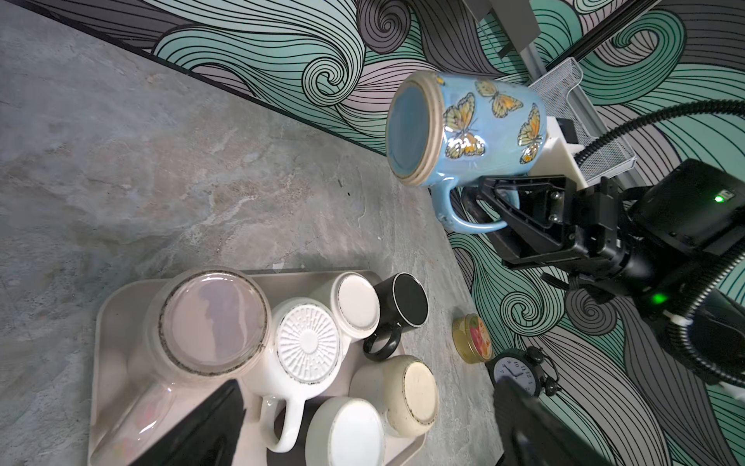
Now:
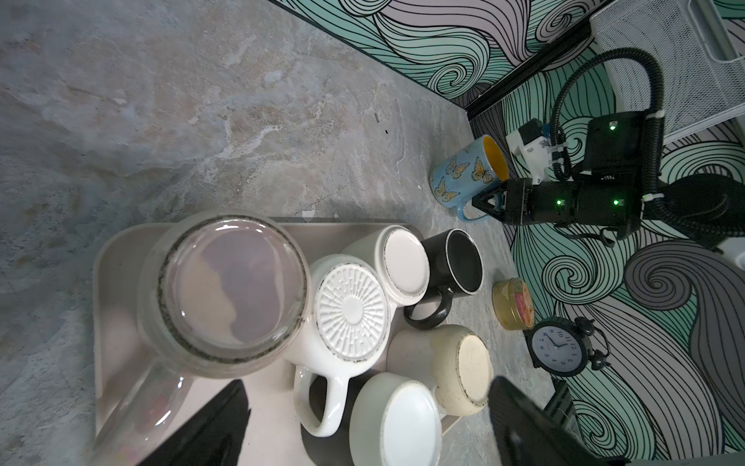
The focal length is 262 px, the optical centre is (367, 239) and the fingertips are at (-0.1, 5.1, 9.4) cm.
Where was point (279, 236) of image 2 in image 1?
[247, 284]
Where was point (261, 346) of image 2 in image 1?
[230, 364]
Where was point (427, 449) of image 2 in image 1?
[371, 456]
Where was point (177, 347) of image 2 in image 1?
[170, 364]
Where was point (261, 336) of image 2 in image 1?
[230, 355]
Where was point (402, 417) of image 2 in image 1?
[349, 428]
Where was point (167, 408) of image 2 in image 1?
[156, 415]
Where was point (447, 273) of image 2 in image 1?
[395, 310]
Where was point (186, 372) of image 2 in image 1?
[174, 384]
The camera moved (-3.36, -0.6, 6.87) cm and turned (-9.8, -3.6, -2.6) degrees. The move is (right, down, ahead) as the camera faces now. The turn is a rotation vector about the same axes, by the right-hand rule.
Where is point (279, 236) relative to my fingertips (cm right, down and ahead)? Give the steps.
Same point in image 1: (247, 284)
Lens distortion: small
Corrected for the turn = (247, 284) rotated by (9.8, 3.6, 2.6) degrees = (267, 233)
Parallax in x = 267 - 279 = -12 px
Pixels from centre = 267 - 367 = -100 px
Depth = (focal length * move right - pixels from centre * move ahead) / parallax = (262 * (-3.36) - (-100) * 6.87) / (-12) = (-880.32 - (-687)) / (-12) = -193.32 / (-12) = 16.1 cm
Right of the camera = (x - centre x) * depth / focal length = (279 - 367) * 16.1 / 262 = -5.4 cm
Down from the camera = (y - centre y) * depth / focal length = (236 - 239) * 16.1 / 262 = -0.2 cm
Offset = (right, down, depth) - fingertips = (-5.4, -0.2, 16.1) - (-0.1, 5.1, 9.4) = (-5.3, -5.3, 6.7) cm
Between the fingers? no
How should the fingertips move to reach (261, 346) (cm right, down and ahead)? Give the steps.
Same point in image 1: (230, 364)
Lens distortion: small, but non-square pixels can throw off triangulation
Depth by eye ~ 13.5 cm
Right of the camera ~ -5.4 cm
Down from the camera ~ 5.1 cm
Offset = (right, down, depth) - fingertips = (-5.4, 5.1, 13.5) - (-0.1, 5.1, 9.4) = (-5.3, 0.0, 4.1) cm
Between the fingers? no
